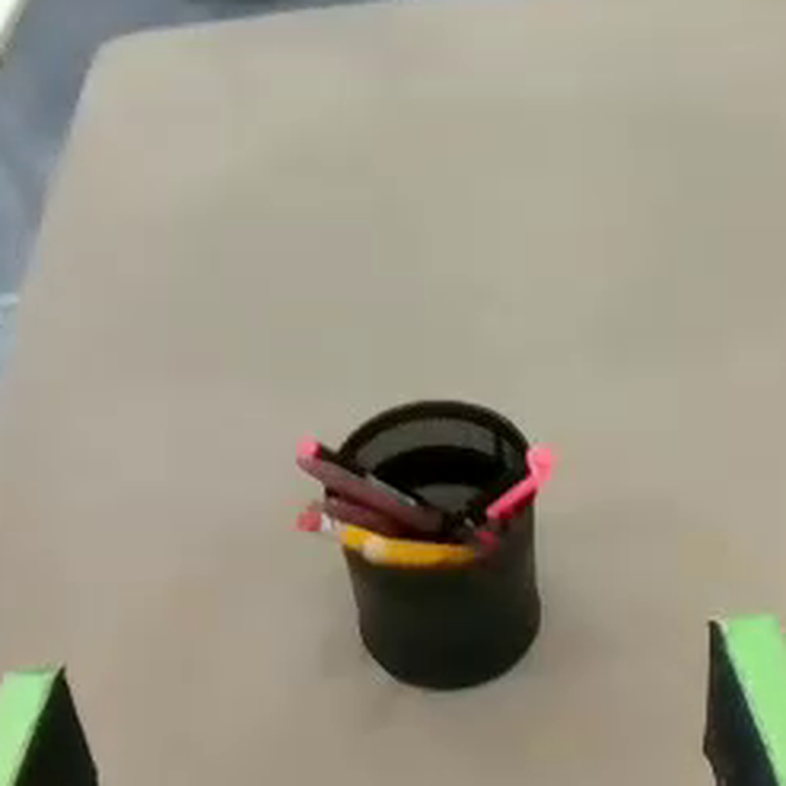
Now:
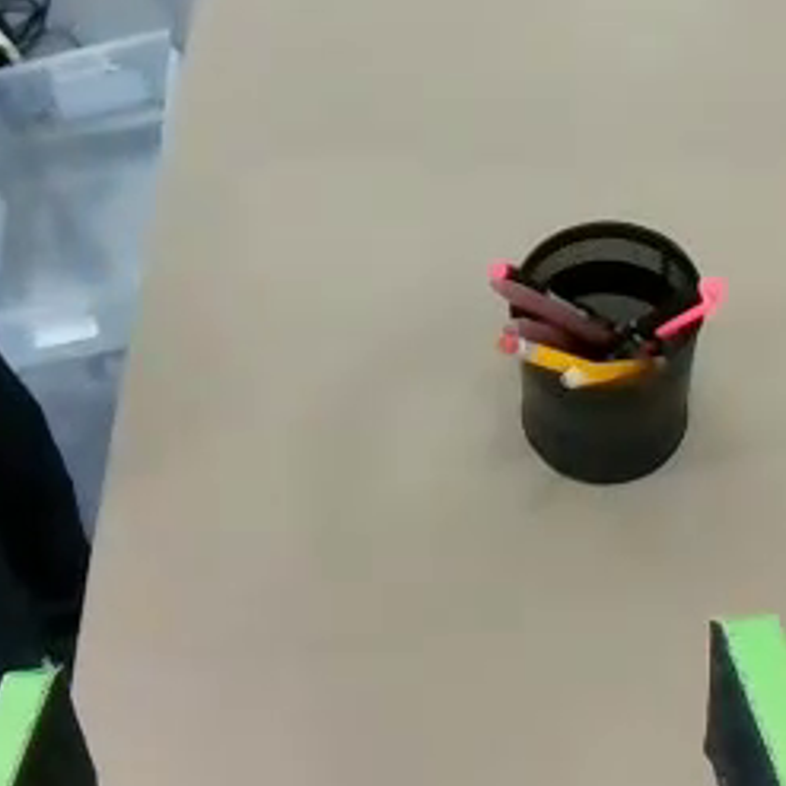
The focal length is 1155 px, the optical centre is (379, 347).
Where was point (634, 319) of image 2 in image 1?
[464, 503]
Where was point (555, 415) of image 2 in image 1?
[389, 615]
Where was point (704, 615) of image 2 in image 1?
out of view
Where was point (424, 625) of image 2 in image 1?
out of view
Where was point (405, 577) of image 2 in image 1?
out of view
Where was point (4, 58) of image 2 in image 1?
out of view
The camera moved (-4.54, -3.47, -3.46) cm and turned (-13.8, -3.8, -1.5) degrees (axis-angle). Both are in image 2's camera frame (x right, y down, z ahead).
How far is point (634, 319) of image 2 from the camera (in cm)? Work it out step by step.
In image 1: (464, 503)
Lens distortion: small
With the camera's turn undone = (464, 503) rotated by (13.8, 3.8, 1.5) degrees = (541, 227)
Parallax in x = 541 - 634 = -93 px
Pixels from centre = 541 - 379 = 162 px
Depth = (focal length * move right - pixels from centre * move ahead) / parallax = (1155 * (-4.54) - 162 * (-3.46)) / (-93) = (-5243.7 - (-560.52)) / (-93) = -4683.18 / (-93) = 50.4 cm
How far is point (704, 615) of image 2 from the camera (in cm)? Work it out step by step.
In image 1: out of view, so can't triangulate
Estimated depth ~ 50.0 cm
